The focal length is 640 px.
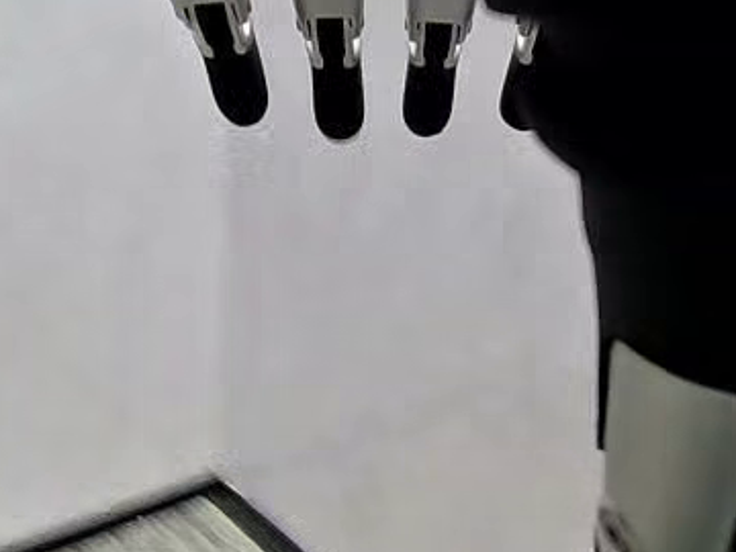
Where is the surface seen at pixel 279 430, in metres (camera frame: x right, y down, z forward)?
(-0.149, 0.261, 1.105)

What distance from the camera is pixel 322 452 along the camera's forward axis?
1019 millimetres

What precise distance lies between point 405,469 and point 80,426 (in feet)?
1.614

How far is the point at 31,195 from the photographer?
871 mm

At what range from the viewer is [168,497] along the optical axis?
1.122 m

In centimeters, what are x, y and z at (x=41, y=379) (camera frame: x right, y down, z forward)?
(-45.5, 14.4, 94.1)

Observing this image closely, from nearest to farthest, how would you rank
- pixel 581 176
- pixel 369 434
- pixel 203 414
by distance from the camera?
pixel 581 176 → pixel 369 434 → pixel 203 414

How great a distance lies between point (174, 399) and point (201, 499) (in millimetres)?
239

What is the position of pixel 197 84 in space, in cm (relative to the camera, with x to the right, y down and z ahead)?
(-25.3, -28.6, 96.6)

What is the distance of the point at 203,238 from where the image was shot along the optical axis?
104.3 cm

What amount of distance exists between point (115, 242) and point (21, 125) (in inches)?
7.71

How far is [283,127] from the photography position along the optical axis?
3.426 ft

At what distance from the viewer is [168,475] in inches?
43.48

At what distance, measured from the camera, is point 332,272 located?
98.8 centimetres

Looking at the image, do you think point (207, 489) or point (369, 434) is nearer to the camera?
point (369, 434)

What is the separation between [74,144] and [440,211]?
49.9 centimetres

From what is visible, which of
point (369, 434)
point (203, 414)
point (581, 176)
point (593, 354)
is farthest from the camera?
point (203, 414)

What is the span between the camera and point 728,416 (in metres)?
0.061

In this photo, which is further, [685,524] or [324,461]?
[324,461]

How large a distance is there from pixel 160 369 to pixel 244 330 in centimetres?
15.0

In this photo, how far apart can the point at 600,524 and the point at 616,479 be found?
1.2 centimetres

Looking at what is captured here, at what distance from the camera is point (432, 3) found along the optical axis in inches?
6.03
